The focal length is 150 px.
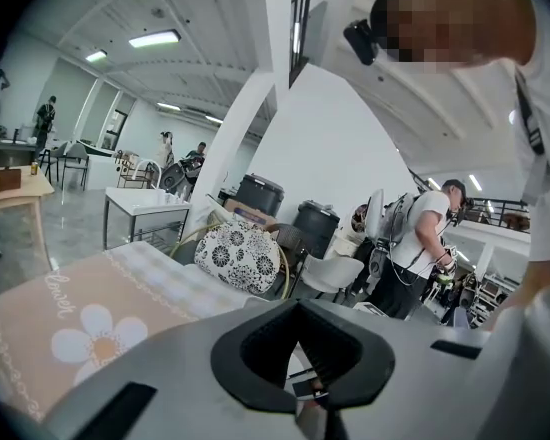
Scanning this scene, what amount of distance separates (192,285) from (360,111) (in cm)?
333.6

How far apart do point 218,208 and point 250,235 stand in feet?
1.206

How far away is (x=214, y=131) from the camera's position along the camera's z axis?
4.511m

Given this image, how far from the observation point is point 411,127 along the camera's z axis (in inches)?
150.60

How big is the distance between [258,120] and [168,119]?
12.207 ft

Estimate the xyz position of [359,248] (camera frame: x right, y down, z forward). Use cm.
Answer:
(129.9, 43.9, 208.5)

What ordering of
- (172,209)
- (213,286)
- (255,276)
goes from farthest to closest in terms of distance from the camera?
(172,209), (255,276), (213,286)

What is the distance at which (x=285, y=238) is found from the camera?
5.425 feet

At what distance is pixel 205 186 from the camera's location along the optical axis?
1.654 m

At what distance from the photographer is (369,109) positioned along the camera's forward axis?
7.080ft

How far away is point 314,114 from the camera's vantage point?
226.2 cm

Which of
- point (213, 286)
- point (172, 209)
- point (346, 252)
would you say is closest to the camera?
point (213, 286)

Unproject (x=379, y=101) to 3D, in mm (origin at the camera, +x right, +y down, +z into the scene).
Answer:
(3534, -4286, 3799)

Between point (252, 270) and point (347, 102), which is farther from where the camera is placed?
point (347, 102)

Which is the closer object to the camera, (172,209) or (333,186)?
(172,209)

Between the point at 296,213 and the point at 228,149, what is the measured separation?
4.594 feet

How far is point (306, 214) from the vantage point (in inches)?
72.25

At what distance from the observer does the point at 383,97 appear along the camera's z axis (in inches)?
139.84

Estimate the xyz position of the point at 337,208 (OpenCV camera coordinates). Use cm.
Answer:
(106.0, -20.4, 242.9)

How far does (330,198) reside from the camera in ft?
7.922

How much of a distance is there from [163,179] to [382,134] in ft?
12.404

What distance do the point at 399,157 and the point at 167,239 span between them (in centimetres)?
394.8

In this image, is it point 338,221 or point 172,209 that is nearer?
point 172,209
